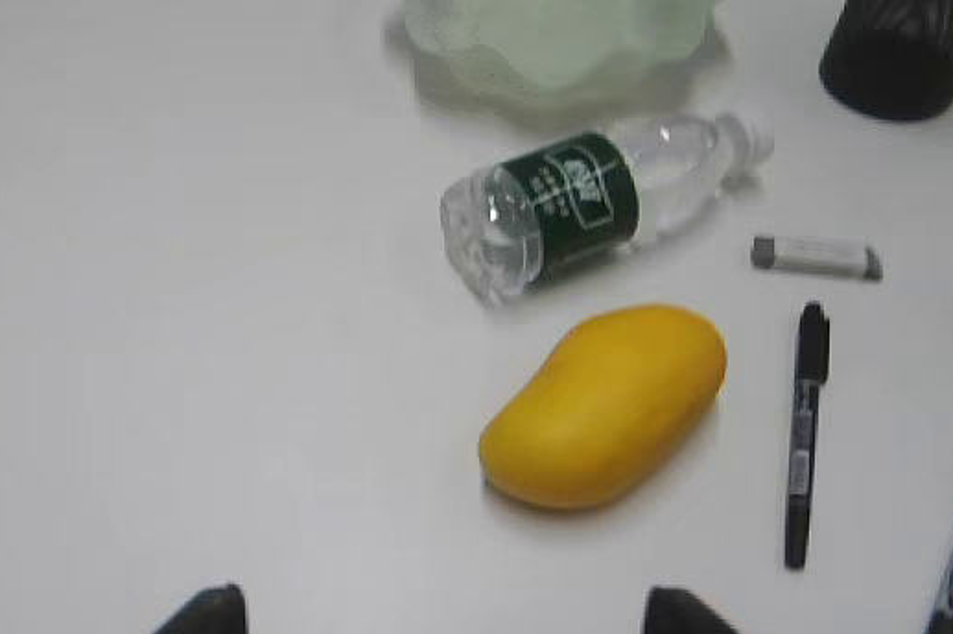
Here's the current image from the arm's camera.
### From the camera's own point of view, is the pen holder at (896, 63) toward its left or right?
right

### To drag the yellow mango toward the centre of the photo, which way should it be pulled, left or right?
left

